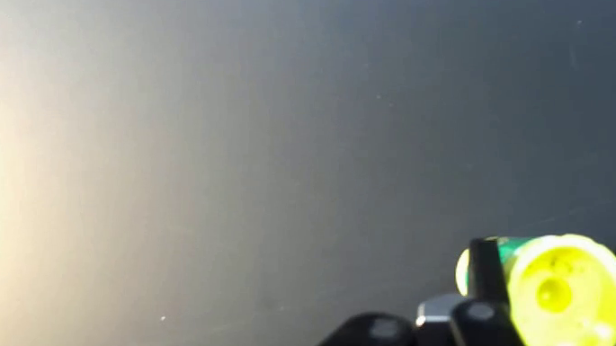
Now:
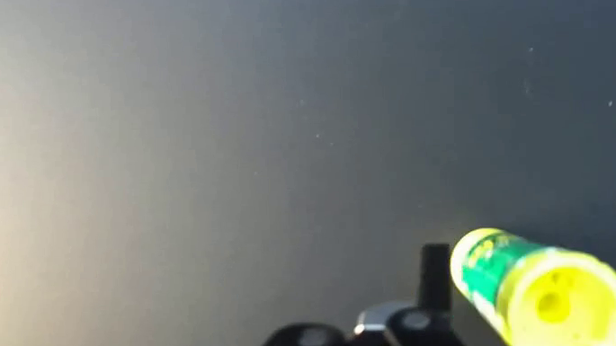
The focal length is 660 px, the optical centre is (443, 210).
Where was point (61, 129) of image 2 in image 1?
[151, 85]
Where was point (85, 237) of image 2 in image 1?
[168, 182]
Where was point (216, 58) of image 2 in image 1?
[288, 25]
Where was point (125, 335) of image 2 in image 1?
[200, 271]
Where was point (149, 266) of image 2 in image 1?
[223, 211]
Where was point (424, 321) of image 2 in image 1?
on the gripper
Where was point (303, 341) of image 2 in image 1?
on the gripper
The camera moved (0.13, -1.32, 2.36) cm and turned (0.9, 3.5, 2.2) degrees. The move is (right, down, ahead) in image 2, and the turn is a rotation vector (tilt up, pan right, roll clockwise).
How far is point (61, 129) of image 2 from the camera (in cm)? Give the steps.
Match in image 1: (151, 85)
Lens distortion: small
Without the rotation = (151, 85) rotated by (-0.9, -3.5, -2.2) degrees = (98, 105)
Disparity in x = 98 − 61 = 37 px
Pixels from centre = 98 − 443 = -345 px
Depth = (focal length × move right − pixels from centre × move ahead) / disparity = (660 × 0.13 − (-345) × 2.36) / 37 = (85.8 − (-814.2)) / 37 = 900 / 37 = 24.3 cm
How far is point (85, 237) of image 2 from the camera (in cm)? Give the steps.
Match in image 1: (168, 182)
Lens distortion: small
Without the rotation = (168, 182) rotated by (-0.9, -3.5, -2.2) degrees = (119, 203)
Disparity in x = 119 − 85 = 34 px
Pixels from centre = 119 − 443 = -324 px
Depth = (focal length × move right − pixels from centre × move ahead) / disparity = (660 × 0.13 − (-324) × 2.36) / 34 = (85.8 − (-764.64)) / 34 = 850.44 / 34 = 25.0 cm
